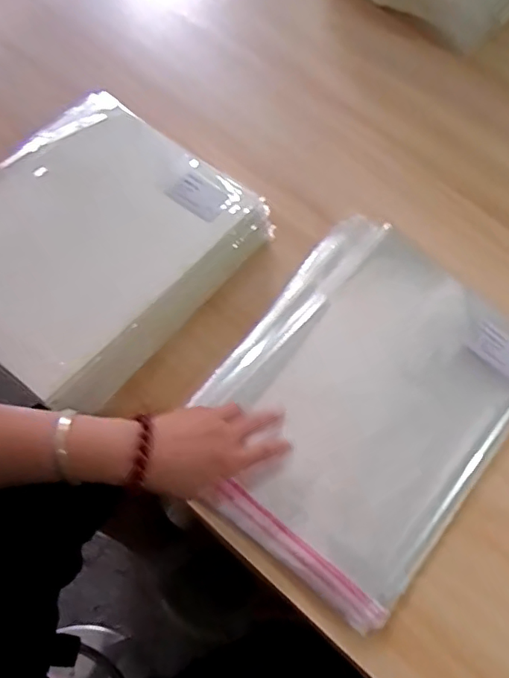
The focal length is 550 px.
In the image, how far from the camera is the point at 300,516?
1.616ft

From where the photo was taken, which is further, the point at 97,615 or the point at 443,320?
the point at 97,615

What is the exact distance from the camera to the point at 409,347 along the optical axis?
1.836ft

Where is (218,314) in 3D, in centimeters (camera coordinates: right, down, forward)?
(-3.8, -2.5, 59.9)

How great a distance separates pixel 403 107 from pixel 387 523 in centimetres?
55.7

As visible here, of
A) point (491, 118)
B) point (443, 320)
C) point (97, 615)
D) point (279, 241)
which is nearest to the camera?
point (443, 320)

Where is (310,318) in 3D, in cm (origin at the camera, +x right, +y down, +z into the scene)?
(5.9, -2.0, 57.5)

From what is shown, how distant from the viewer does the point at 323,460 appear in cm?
51.5

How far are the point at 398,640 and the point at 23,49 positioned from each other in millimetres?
968

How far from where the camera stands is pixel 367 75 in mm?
784

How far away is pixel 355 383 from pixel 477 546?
189 millimetres

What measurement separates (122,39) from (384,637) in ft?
2.995

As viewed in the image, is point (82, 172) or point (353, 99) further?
point (353, 99)

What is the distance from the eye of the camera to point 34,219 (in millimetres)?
600

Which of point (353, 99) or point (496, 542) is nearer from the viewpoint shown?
point (496, 542)

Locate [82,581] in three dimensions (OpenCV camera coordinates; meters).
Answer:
(-0.379, 0.538, 1.192)

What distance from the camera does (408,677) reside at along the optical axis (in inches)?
17.18

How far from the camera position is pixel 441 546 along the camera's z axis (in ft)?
1.608

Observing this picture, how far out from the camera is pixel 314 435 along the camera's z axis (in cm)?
52.0

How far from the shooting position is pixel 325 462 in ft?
1.686

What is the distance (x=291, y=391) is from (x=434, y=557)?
0.659 ft

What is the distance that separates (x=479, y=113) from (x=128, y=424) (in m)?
0.640

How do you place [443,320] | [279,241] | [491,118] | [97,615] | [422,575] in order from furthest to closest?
[97,615], [491,118], [279,241], [443,320], [422,575]
